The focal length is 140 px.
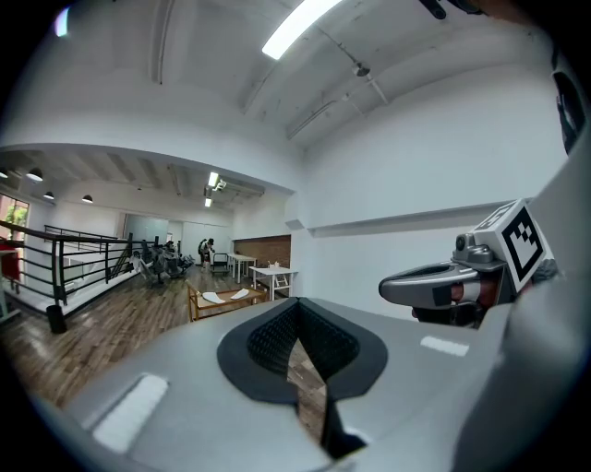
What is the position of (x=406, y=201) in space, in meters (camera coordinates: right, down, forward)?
(1.102, -0.305, 1.179)

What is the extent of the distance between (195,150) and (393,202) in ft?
7.97

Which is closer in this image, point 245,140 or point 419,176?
point 419,176

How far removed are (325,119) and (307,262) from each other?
7.656 ft

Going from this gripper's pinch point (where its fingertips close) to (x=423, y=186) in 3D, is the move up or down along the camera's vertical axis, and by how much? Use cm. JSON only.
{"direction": "up", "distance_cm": 49.2}

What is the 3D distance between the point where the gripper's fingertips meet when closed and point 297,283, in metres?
2.37

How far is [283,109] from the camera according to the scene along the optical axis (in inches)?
72.44

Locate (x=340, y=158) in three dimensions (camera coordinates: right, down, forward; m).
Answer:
(0.638, -1.096, 1.883)

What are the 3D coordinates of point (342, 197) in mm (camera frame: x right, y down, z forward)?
(611, -464, 1824)

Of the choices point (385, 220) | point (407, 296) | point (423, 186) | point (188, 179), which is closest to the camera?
point (407, 296)

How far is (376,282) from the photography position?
58.78 inches

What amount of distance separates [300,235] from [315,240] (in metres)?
0.27

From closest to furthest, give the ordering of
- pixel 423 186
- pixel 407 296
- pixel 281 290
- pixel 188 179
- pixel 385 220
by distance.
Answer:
pixel 407 296 → pixel 423 186 → pixel 385 220 → pixel 281 290 → pixel 188 179

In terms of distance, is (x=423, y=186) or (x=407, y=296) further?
(x=423, y=186)

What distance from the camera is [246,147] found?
1.83m

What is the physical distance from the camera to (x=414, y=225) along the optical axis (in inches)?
48.49

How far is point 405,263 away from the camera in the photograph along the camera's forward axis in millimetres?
1263

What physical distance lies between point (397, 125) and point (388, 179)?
2.356 feet

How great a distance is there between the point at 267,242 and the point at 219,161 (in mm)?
2562

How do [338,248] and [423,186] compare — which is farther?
[338,248]

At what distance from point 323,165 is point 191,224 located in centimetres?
609.2

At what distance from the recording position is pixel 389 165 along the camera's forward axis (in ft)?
4.34

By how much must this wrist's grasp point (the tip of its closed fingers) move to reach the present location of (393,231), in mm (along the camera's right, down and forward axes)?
(1090, -51, 1294)

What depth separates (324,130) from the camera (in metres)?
2.05

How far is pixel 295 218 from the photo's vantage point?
2268 millimetres

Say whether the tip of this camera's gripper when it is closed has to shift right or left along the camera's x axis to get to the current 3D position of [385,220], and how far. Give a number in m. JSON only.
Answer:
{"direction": "right", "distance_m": 1.033}

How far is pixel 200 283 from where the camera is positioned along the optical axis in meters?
3.32
